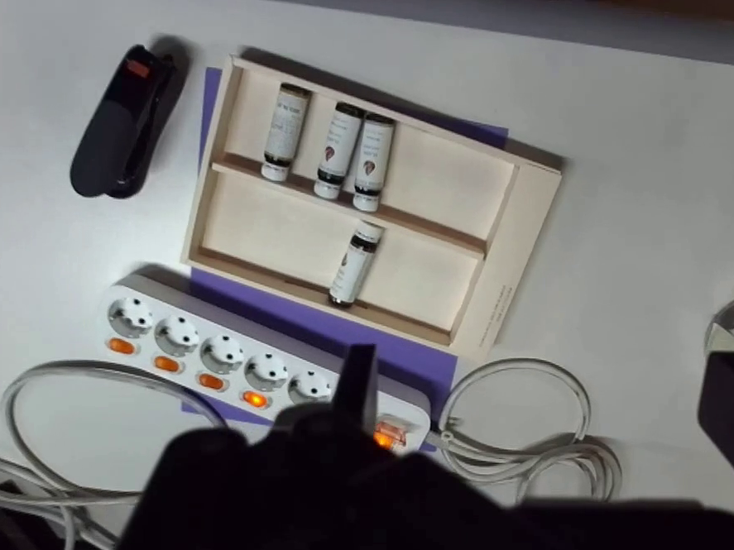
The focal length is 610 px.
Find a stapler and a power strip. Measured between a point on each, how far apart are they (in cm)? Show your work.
Stapler: pixel (112, 132), depth ≈ 48.8 cm
Power strip: pixel (266, 369), depth ≈ 58.4 cm
Difference in the image plane ≈ 22.3 cm
Depth difference = 58.4 - 48.8 = 9.6 cm
Total distance = √(difference in the image plane² + depth difference²) = √(22.3² + 9.6²) = 24.3 cm
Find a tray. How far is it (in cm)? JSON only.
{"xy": [518, 231], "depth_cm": 52.0}
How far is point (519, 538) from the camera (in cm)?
7.7
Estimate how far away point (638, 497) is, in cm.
64.0
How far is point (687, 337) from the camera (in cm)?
58.3
